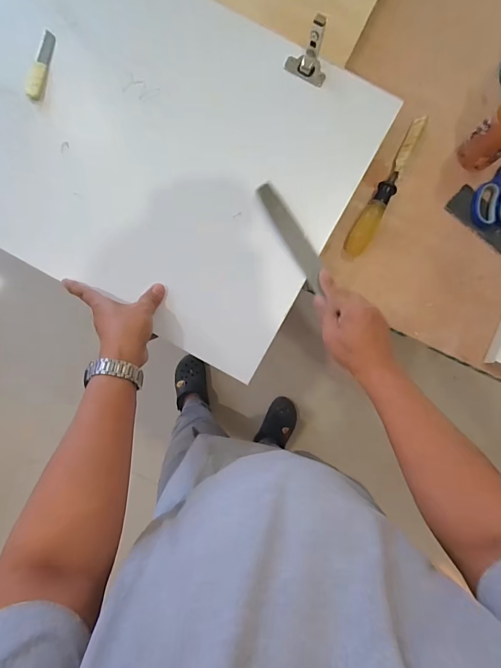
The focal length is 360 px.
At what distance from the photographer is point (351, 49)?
0.550 m

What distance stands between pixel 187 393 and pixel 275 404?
1.007 feet

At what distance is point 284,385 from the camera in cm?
127.1

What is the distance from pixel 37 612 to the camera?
231mm

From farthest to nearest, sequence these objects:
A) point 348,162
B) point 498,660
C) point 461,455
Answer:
point 348,162, point 461,455, point 498,660

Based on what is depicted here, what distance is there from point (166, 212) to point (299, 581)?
0.469m

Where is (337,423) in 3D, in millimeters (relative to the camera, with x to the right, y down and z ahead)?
(300, 310, 1231)

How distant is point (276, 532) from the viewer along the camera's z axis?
0.270 metres

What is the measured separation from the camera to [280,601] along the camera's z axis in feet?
0.718

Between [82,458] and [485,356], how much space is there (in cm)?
54.6

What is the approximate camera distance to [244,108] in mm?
526

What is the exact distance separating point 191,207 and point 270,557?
45.0 centimetres

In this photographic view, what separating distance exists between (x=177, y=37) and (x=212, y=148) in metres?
0.157

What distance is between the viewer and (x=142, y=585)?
256 mm

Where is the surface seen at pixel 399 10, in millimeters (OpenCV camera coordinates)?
(240, -521, 574)

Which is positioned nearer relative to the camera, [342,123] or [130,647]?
[130,647]

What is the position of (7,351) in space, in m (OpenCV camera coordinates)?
(-1.204, 0.089, 1.769)

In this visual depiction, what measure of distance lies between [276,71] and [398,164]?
22.7cm

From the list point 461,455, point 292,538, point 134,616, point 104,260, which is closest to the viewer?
point 134,616

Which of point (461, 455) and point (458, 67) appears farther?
point (458, 67)

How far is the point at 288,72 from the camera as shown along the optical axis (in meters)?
0.524

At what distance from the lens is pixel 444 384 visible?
129.9 cm

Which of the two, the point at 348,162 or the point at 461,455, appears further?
the point at 348,162
